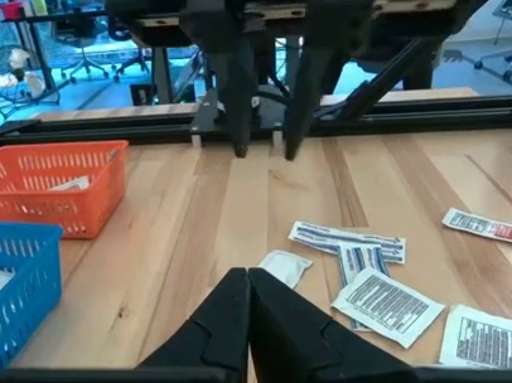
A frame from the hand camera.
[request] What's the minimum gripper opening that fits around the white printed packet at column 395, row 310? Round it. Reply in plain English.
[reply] The width across the white printed packet at column 395, row 310 works out to 6 cm.
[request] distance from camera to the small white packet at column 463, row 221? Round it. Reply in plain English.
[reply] Along the camera's viewing axis, the small white packet at column 463, row 221 is 35 cm out.
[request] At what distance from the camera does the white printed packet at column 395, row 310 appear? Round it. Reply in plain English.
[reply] The range from the camera to the white printed packet at column 395, row 310 is 27 cm.
